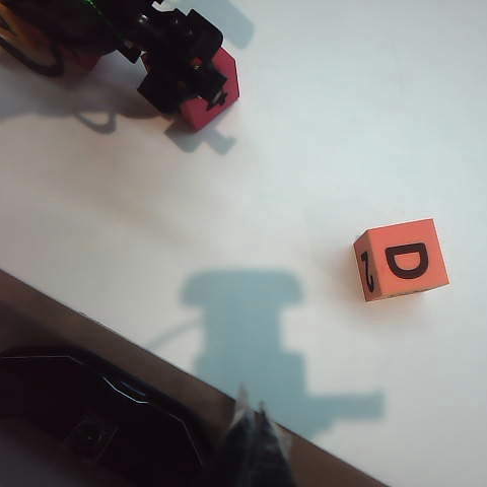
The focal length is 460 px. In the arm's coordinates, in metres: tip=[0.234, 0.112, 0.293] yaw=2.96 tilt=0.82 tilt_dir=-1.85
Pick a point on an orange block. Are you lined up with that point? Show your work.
Orange block: pixel (400, 259)
Where the gripper would land if lowered straight down: (252, 379)
Offset right in the picture ≈ 0.104 m
Offset up in the picture ≈ 0.087 m
Picture right, in the arm's axes = (cos(yaw), sin(yaw)) = (cos(2.96), sin(2.96)) = (-0.984, 0.181)
Picture up, in the arm's axes = (-sin(yaw), cos(yaw)) = (-0.181, -0.984)
Move = offset right × picture right + offset up × picture up = 0.104 × (-0.984, 0.181) + 0.087 × (-0.181, -0.984) = (-0.118, -0.067) m
Target = tip + move = (0.234, 0.112) + (-0.118, -0.067) = (0.116, 0.045) m
Length of the move = √((-0.118)² + (-0.067)²) = 0.136 m
Lined up (within 0.02 m)? 0.136 ≥ 0.02, so no
